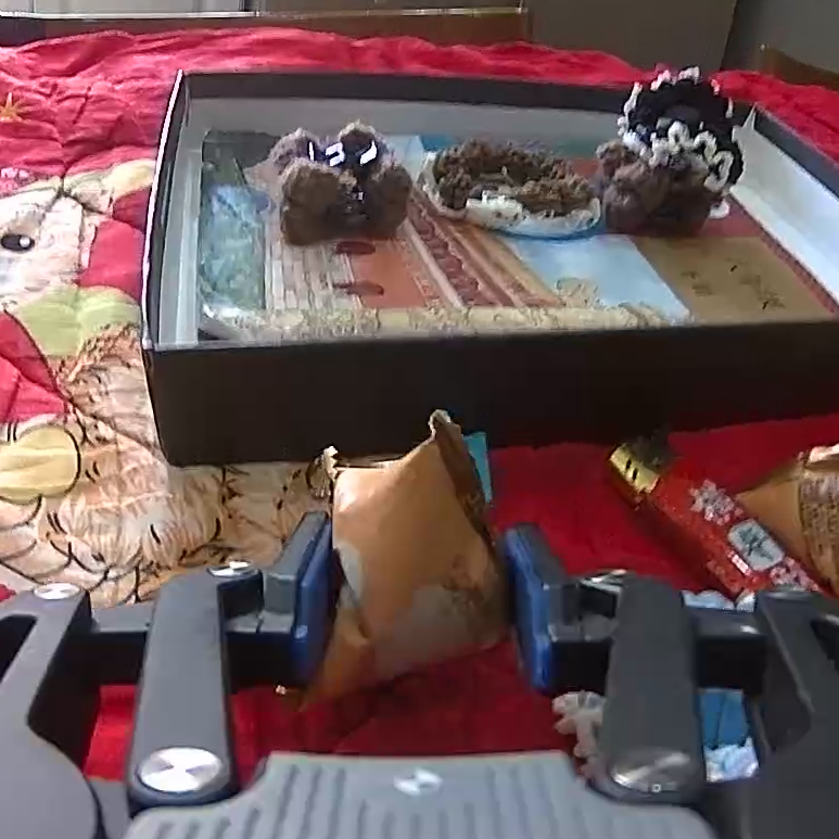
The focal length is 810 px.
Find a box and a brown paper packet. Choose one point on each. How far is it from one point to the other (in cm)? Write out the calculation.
Box: at (727, 326), depth: about 22.6 cm
Brown paper packet: at (426, 585), depth: about 13.0 cm
Gap across the image: about 10.0 cm
Depth gap = 22.6 - 13.0 = 9.6 cm
Total distance = sqrt(gap across the image^2 + depth gap^2) = sqrt(10.0^2 + 9.6^2) = 13.9 cm
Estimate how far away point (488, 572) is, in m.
0.132
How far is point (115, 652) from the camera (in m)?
0.092
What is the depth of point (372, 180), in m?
0.301
